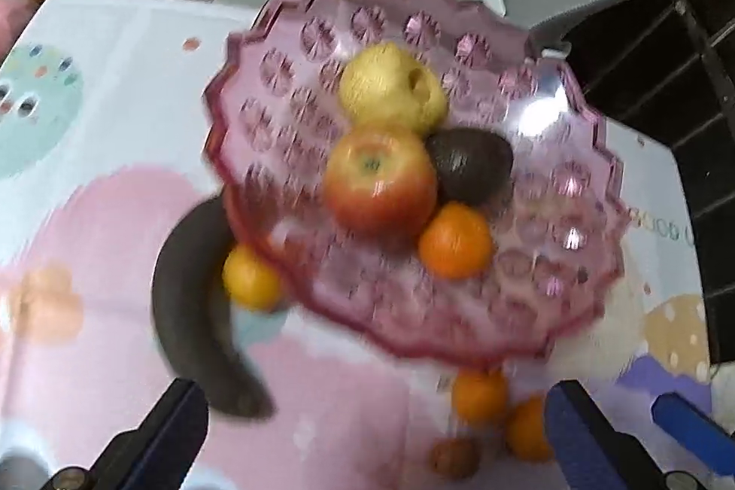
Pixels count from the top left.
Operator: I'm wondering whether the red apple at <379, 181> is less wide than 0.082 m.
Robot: yes
